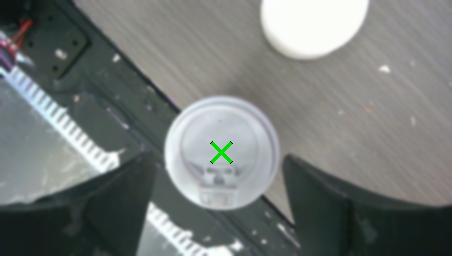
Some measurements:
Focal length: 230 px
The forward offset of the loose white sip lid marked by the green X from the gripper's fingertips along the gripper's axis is eleven millimetres.
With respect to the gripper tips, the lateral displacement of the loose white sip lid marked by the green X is two millimetres right.
